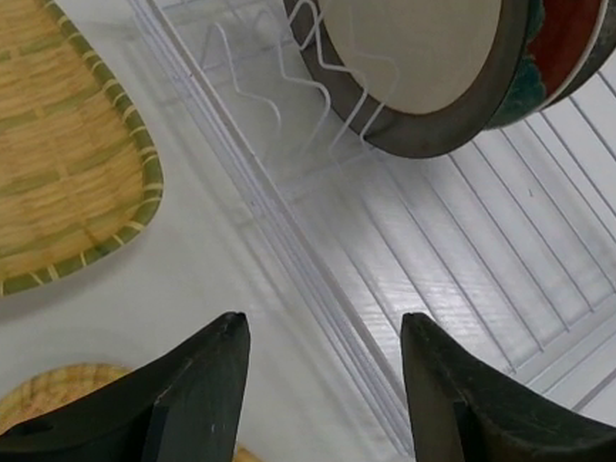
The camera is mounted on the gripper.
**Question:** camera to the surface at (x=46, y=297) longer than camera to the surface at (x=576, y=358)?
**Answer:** no

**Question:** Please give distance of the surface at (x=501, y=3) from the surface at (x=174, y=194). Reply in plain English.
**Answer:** The distance is about 9.4 inches.

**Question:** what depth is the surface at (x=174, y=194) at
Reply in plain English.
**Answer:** I'd say 15.6 inches.

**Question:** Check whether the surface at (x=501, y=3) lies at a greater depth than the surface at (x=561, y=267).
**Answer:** no

